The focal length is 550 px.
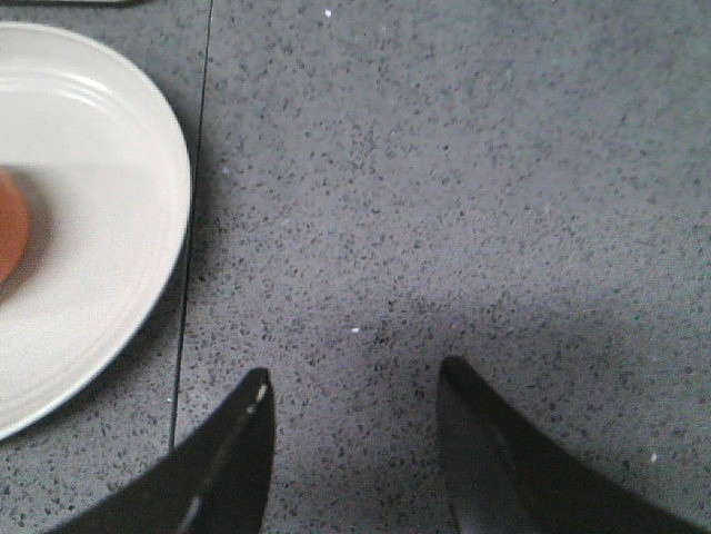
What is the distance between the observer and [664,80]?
0.29 m

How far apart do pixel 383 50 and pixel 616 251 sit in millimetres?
156

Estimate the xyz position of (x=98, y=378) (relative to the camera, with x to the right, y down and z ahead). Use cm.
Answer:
(-10.5, 5.2, 22.8)

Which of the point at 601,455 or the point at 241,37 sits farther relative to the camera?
the point at 241,37

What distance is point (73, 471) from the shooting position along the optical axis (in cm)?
21.4

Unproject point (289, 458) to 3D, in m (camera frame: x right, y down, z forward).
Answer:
(-0.025, 0.081, 0.217)

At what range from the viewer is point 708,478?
0.21 metres

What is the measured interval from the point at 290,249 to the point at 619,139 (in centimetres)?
17.2

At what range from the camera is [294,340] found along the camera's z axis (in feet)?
0.77

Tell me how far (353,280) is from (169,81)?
0.476 feet

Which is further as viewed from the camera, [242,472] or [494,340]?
[494,340]

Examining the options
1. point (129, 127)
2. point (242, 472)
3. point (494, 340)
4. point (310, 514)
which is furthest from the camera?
point (129, 127)

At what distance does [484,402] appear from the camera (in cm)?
9.3

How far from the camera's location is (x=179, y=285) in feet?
0.80

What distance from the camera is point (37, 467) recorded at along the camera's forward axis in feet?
0.70

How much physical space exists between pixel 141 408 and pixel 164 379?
14 millimetres

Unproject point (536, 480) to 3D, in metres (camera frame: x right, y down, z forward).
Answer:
(0.023, 0.029, 0.070)

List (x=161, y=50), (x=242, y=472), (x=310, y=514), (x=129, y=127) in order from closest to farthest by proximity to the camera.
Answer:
(x=242, y=472) < (x=310, y=514) < (x=129, y=127) < (x=161, y=50)

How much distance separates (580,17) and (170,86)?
0.741ft

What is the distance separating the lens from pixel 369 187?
0.862 ft

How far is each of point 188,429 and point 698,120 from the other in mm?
284

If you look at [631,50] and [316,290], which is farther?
[631,50]

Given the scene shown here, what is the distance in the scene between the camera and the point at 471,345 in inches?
9.24
